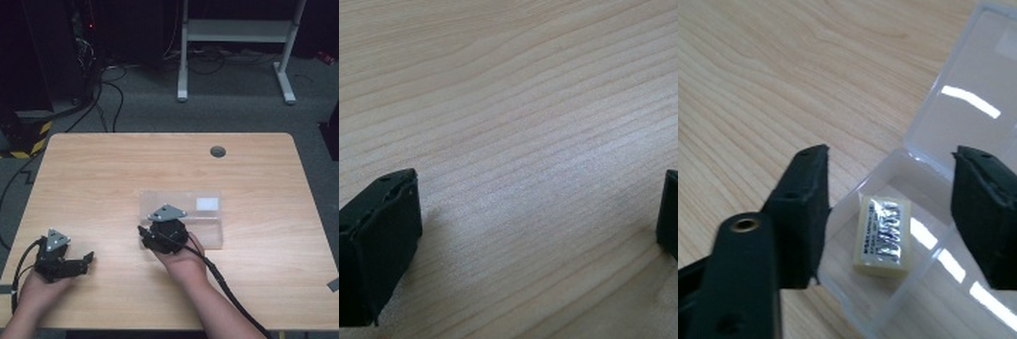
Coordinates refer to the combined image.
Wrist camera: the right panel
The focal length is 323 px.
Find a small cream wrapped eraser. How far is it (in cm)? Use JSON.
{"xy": [883, 236], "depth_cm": 14.1}
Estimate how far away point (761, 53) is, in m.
0.236
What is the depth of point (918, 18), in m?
0.261
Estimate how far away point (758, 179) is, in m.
0.169
